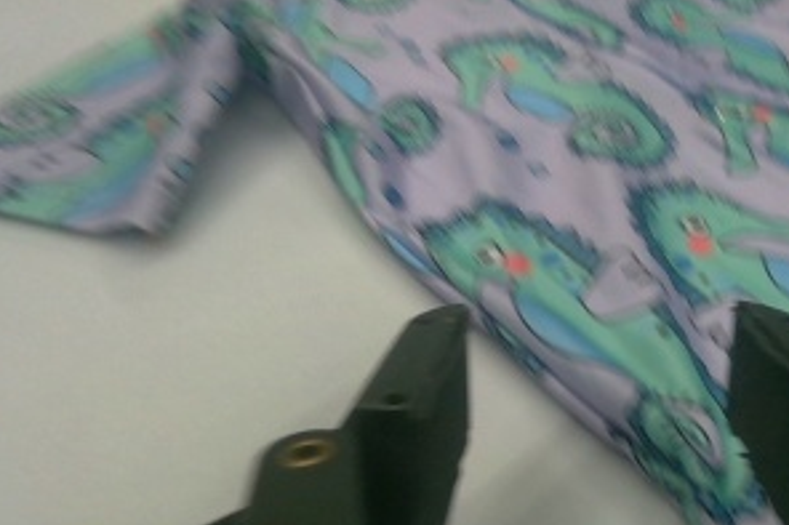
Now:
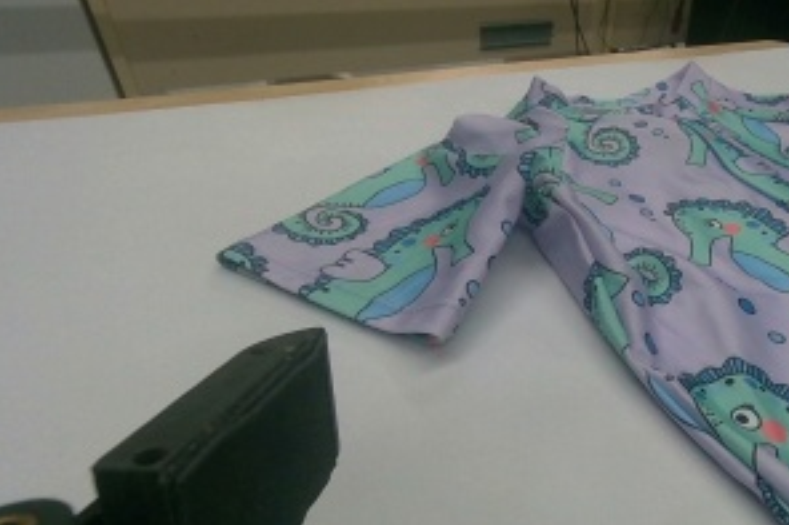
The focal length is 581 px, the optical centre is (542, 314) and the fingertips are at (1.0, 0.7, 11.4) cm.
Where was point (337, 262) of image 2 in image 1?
[36, 164]
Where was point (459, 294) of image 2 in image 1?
[161, 177]
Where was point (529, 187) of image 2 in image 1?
[246, 44]
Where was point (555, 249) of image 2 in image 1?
[296, 110]
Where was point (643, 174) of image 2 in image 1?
[418, 17]
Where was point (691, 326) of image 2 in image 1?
[444, 172]
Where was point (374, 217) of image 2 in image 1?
[90, 106]
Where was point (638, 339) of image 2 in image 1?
[377, 194]
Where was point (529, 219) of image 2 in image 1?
[263, 81]
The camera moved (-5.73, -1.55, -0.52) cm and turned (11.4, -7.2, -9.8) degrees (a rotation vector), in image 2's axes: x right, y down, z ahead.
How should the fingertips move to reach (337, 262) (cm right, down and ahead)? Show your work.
Match in image 1: (36, 164)
Lens distortion: small
With the camera's turn undone = (36, 164) rotated by (-11.4, 7.2, 9.8) degrees = (187, 223)
Parallax in x = 187 - 337 = -150 px
Pixels from centre = 187 - 542 = -355 px
Depth = (focal length * move right - pixels from centre * move ahead) / parallax = (581 * (-5.73) - (-355) * (-0.52)) / (-150) = (-3329.13 - 184.6) / (-150) = -3513.73 / (-150) = 23.4 cm
Right of the camera = (x - centre x) * depth / focal length = (337 - 542) * 23.4 / 581 = -8.3 cm
Down from the camera = (y - centre y) * depth / focal length = (262 - 314) * 23.4 / 581 = -2.1 cm
Offset = (right, down, depth) - fingertips = (-8.3, -2.1, 23.4) - (1.0, 0.7, 11.4) = (-9.3, -2.8, 12.0) cm
Between the fingers? no
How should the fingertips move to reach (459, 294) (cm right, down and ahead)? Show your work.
Match in image 1: (161, 177)
Lens distortion: small
With the camera's turn undone = (161, 177) rotated by (-11.4, 7.2, 9.8) degrees = (284, 249)
Parallax in x = 284 - 459 = -175 px
Pixels from centre = 284 - 542 = -258 px
Depth = (focal length * move right - pixels from centre * move ahead) / parallax = (581 * (-5.73) - (-258) * (-0.52)) / (-175) = (-3329.13 - 134.16) / (-175) = -3463.29 / (-175) = 19.8 cm
Right of the camera = (x - centre x) * depth / focal length = (459 - 542) * 19.8 / 581 = -2.8 cm
Down from the camera = (y - centre y) * depth / focal length = (294 - 314) * 19.8 / 581 = -0.7 cm
Offset = (right, down, depth) - fingertips = (-2.8, -0.7, 19.8) - (1.0, 0.7, 11.4) = (-3.8, -1.4, 8.4) cm
Between the fingers? no
